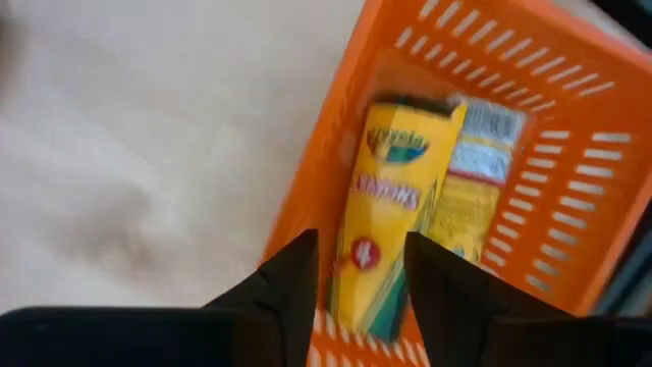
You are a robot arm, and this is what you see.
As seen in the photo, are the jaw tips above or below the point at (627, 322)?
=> above
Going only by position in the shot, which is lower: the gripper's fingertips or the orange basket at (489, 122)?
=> the gripper's fingertips
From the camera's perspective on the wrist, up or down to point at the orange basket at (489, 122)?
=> up
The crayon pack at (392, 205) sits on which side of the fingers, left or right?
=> right
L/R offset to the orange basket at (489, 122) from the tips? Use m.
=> right by 0.070 m
